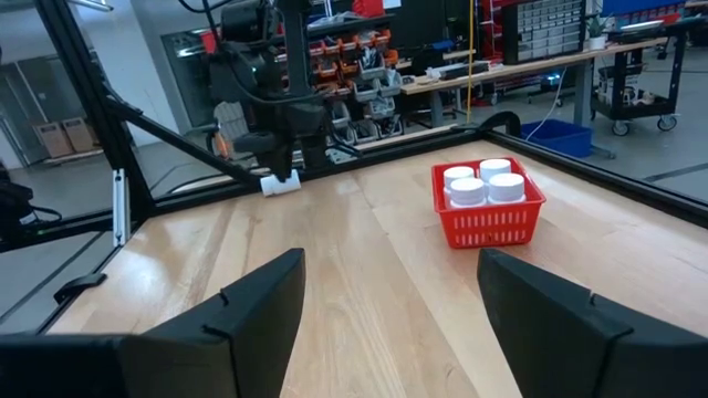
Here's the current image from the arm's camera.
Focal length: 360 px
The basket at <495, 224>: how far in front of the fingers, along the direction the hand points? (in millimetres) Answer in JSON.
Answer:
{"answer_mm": 261}
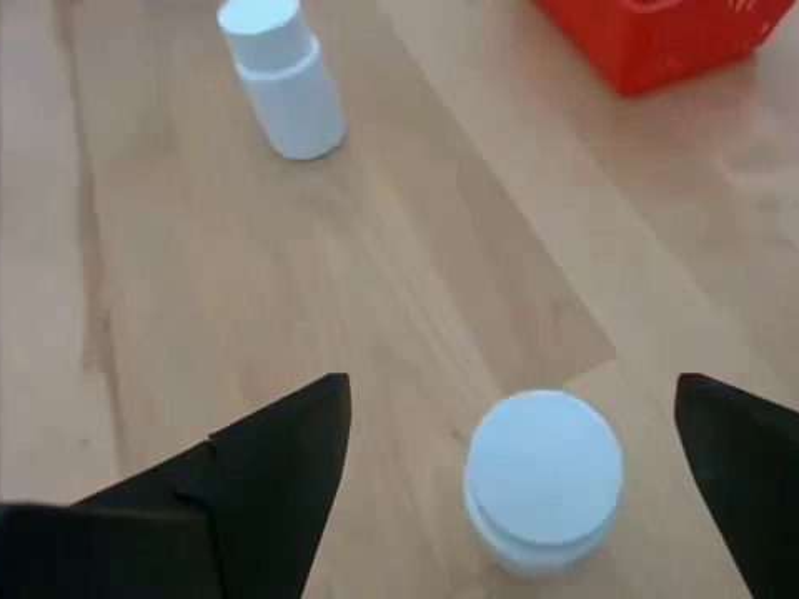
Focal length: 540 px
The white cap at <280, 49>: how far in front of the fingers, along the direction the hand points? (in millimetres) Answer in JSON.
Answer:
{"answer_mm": 155}
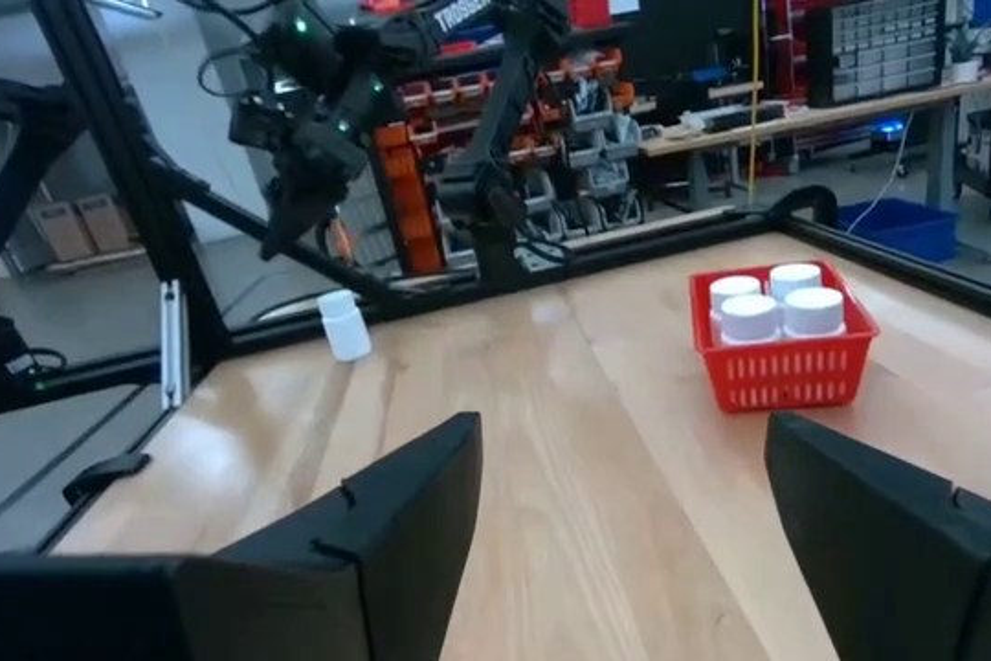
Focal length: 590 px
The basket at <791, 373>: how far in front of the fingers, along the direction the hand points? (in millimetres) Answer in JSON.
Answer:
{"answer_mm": 262}
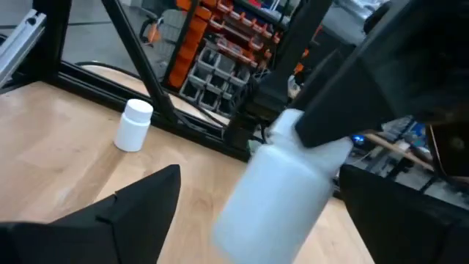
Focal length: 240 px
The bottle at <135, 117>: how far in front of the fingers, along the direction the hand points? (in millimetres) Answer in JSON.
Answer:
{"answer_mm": 217}
